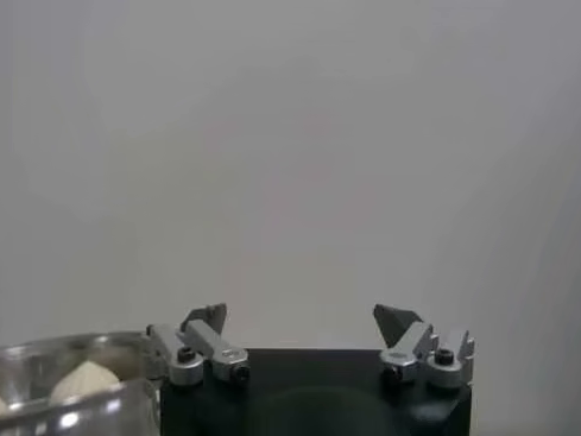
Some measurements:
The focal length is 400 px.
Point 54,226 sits 25 inches from the camera.
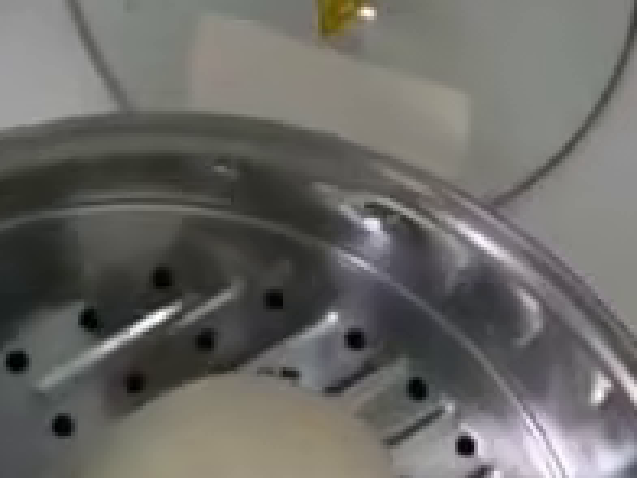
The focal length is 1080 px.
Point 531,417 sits 13 inches from the camera.
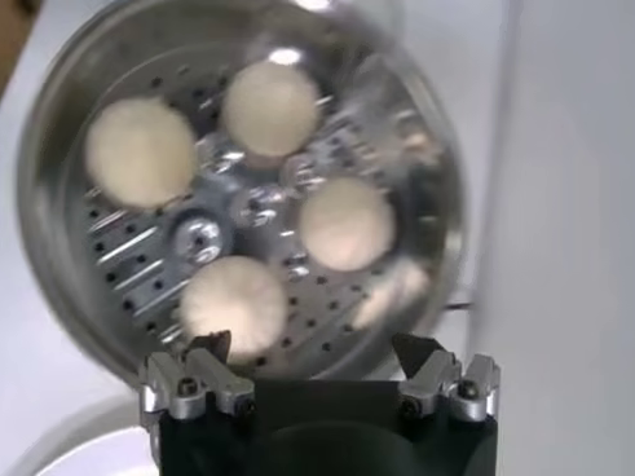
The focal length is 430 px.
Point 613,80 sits 19 inches from the camera.
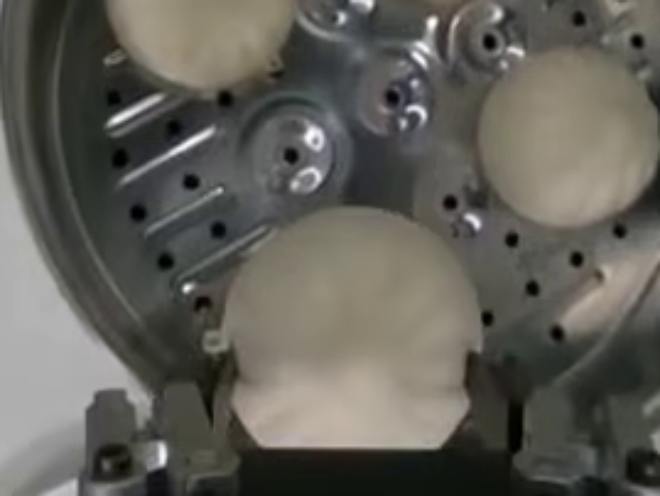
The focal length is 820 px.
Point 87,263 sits 11 inches from the camera.
